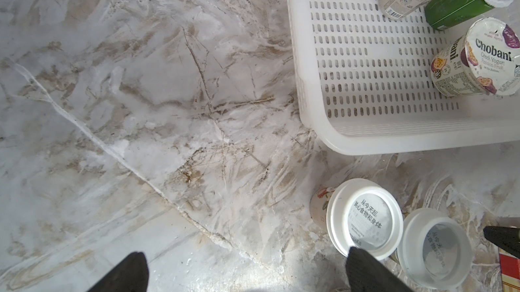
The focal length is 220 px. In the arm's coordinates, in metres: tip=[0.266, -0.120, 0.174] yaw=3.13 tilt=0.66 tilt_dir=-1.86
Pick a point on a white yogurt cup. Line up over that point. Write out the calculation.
White yogurt cup: at (357, 209)
Where the gripper would land: (219, 206)
Error right in the image ≈ 0.121 m
Error up in the image ≈ 0.002 m
Image right, in the arm's axes = (cos(yaw), sin(yaw)) = (cos(3.13), sin(3.13)) = (-1.000, 0.012)
Image up, in the arm's axes = (-sin(yaw), cos(yaw)) = (-0.012, -1.000)
Move = error right × image right + error up × image up = 0.121 × (-1.000, 0.012) + 0.002 × (-0.012, -1.000) = (-0.121, -0.001) m
New position = tip + move = (0.266, -0.120) + (-0.121, -0.001) = (0.145, -0.121) m
Distance to move = √((-0.121)² + (-0.001)²) = 0.121 m
Lined up to begin with (within 0.02 m)? 0.121 ≥ 0.02, so no
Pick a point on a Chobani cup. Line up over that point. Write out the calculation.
Chobani cup: at (480, 66)
Where the gripper would land: (219, 206)
Error right in the image ≈ 0.299 m
Error up in the image ≈ 0.151 m
Image right, in the arm's axes = (cos(yaw), sin(yaw)) = (cos(3.13), sin(3.13)) = (-1.000, 0.012)
Image up, in the arm's axes = (-sin(yaw), cos(yaw)) = (-0.012, -1.000)
Move = error right × image right + error up × image up = 0.299 × (-1.000, 0.012) + 0.151 × (-0.012, -1.000) = (-0.301, -0.147) m
New position = tip + move = (0.266, -0.120) + (-0.301, -0.147) = (-0.035, -0.267) m
Distance to move = √((-0.301)² + (-0.147)²) = 0.335 m
Lined up to begin with (within 0.02 m)? 0.335 ≥ 0.02, so no
